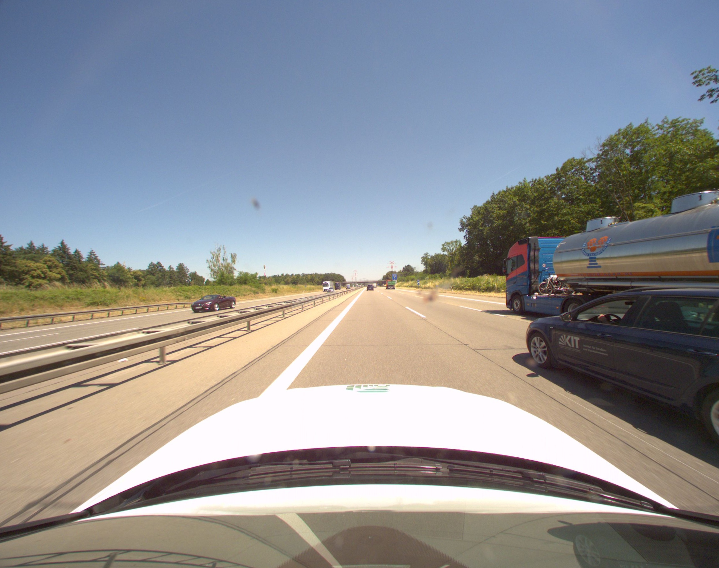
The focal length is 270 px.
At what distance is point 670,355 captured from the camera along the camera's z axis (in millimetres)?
2737

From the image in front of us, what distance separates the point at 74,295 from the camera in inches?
954

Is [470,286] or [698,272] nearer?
[698,272]

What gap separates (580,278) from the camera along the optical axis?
9845 millimetres

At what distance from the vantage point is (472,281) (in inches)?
1675

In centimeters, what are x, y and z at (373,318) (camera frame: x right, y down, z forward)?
(42, 163, 1238)

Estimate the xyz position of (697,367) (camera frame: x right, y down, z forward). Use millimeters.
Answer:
(3107, 784, 2513)

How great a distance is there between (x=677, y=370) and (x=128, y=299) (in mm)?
38366

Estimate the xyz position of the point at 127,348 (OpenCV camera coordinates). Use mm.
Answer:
(-3923, 1084, 4459)

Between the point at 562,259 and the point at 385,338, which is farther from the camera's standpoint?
the point at 562,259

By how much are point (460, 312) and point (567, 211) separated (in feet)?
89.3

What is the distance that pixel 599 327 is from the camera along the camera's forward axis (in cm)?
376

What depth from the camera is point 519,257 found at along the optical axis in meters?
13.2

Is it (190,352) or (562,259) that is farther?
(562,259)

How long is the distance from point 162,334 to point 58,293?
2964 cm

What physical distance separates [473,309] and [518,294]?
2729mm

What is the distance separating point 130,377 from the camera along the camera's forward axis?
4.71 m

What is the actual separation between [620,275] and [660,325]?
275 inches

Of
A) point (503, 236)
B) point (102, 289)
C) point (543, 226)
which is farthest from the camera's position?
point (503, 236)

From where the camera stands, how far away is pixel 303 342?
7396 mm

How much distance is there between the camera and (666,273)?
6937 mm

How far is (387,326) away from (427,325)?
1.52 meters

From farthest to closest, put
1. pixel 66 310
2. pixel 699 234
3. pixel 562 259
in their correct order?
pixel 66 310 > pixel 562 259 > pixel 699 234
